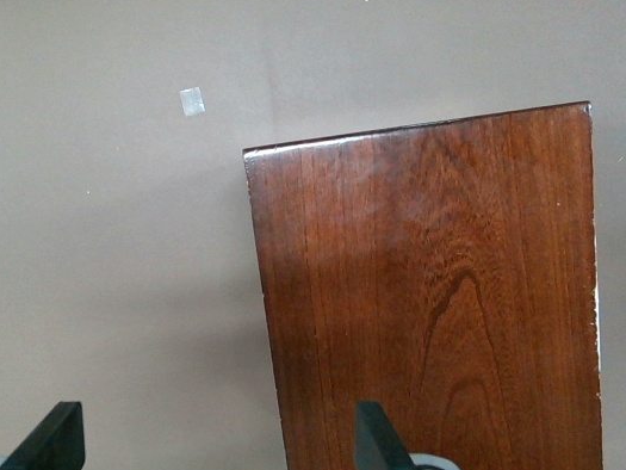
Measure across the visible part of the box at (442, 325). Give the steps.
Real size ≈ 27.8 cm
Endpoints: (415, 126), (462, 468)
Apparent size = sqrt((462 - 415)^2 + (468 - 126)^2) = 345 px
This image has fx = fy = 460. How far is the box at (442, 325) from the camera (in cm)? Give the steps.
Distance from the camera = focal length * real size / apparent size = 460 * 27.8 / 345 = 37.1 cm
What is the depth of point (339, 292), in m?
0.355
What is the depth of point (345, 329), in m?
0.360
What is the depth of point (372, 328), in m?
0.359
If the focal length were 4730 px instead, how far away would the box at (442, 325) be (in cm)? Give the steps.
Distance from the camera = focal length * real size / apparent size = 4730 * 27.8 / 345 = 381.1 cm
